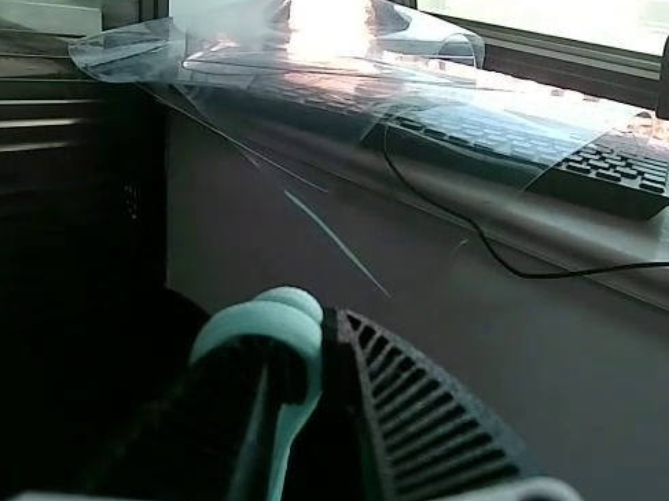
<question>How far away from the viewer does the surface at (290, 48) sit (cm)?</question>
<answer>approx. 57.0 centimetres</answer>
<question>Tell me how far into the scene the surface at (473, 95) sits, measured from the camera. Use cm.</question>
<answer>approx. 55.1 centimetres</answer>
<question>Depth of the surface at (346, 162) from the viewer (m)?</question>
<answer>approx. 0.468 metres</answer>
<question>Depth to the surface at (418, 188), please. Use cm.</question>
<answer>approx. 44.2 centimetres</answer>
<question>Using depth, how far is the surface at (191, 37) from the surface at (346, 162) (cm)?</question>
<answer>approx. 19.0 centimetres</answer>
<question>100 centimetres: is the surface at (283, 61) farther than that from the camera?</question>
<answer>no</answer>
